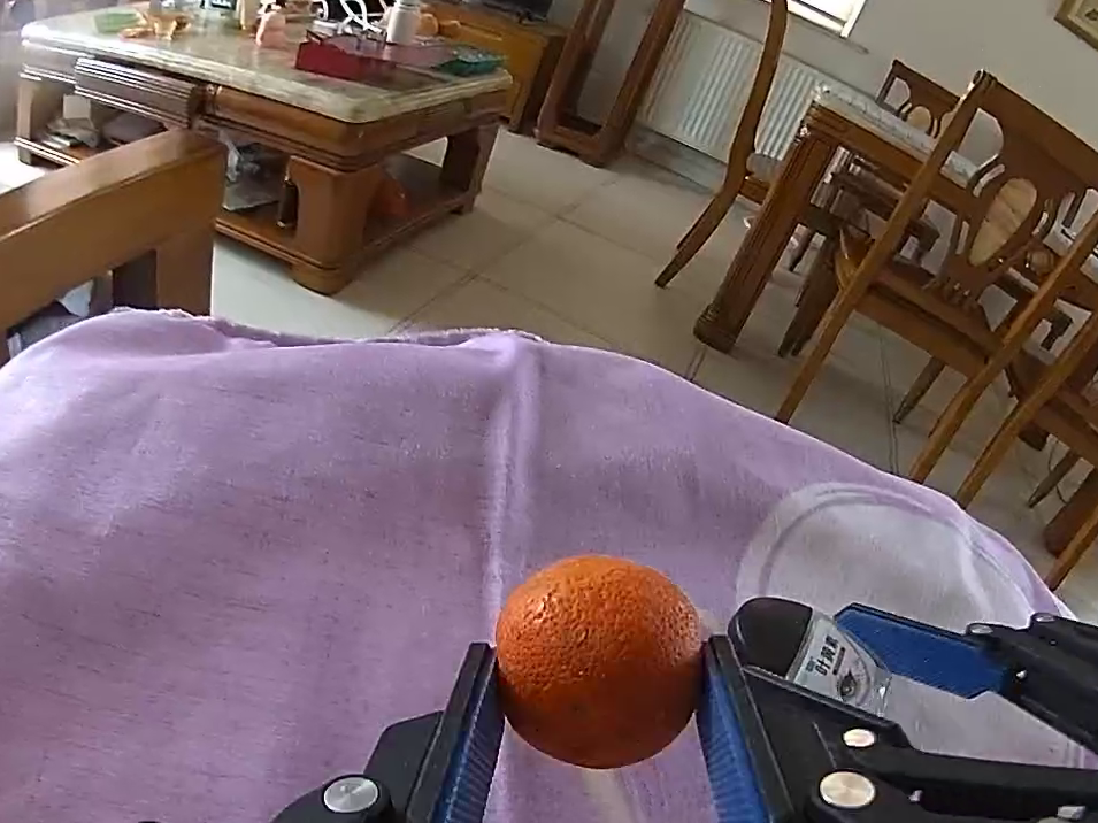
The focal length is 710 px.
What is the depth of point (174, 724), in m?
0.13
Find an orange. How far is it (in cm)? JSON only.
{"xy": [600, 640], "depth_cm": 11.2}
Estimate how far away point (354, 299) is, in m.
1.53
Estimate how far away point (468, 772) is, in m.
0.09
